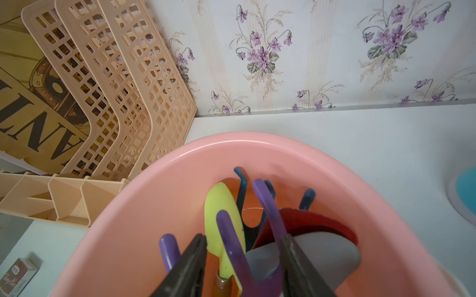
the pink bucket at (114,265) side relative to gripper (left/right): Left.
axial distance tip to the pink bucket: 0.014 m.
